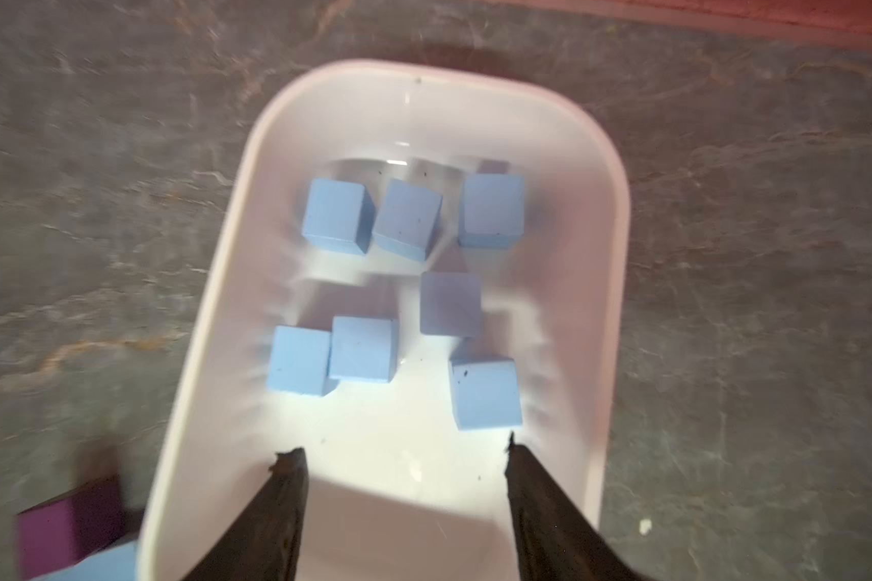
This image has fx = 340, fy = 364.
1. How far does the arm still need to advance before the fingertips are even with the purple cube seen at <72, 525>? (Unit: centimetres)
Roughly 3.5 centimeters.
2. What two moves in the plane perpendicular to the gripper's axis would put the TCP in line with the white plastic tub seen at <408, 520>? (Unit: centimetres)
0.1 centimeters to the right / 10.4 centimeters down.
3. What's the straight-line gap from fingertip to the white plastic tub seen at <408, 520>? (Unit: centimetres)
Roughly 11.4 centimeters.
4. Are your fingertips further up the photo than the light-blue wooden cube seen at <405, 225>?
No.
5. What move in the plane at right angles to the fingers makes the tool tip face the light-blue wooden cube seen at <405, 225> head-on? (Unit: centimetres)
0.1 centimeters to the left / 3.1 centimeters up.
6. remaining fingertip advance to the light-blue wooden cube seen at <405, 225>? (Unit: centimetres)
Roughly 10.6 centimeters.
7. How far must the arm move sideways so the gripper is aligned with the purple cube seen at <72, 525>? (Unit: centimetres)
16.4 centimeters to the left.
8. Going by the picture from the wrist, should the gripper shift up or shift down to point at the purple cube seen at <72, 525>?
Down.
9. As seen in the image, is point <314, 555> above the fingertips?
No.
